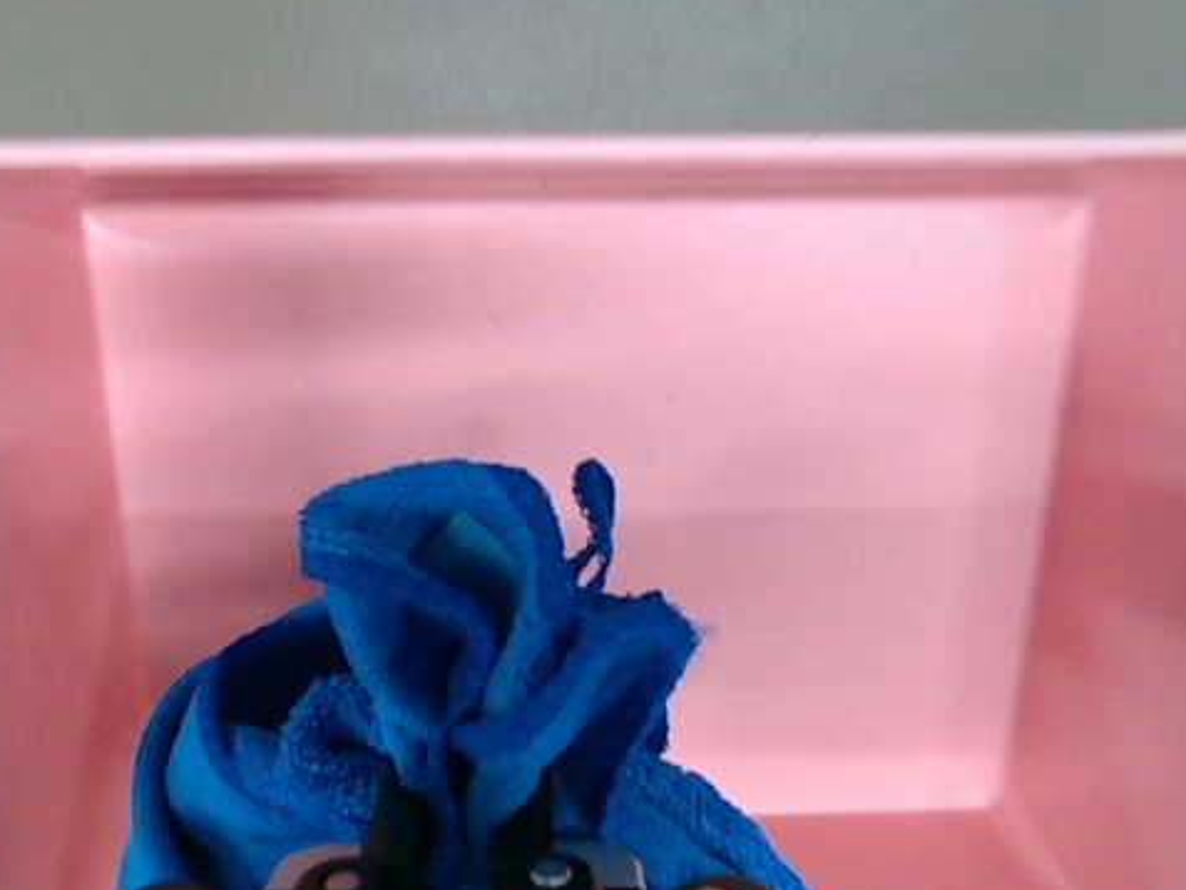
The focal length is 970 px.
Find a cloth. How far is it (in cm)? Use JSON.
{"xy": [463, 660], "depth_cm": 14.8}
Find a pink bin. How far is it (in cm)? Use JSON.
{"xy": [956, 416], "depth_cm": 29.6}
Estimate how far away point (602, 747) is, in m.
0.149
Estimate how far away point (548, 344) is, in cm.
28.8
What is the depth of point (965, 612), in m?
0.317
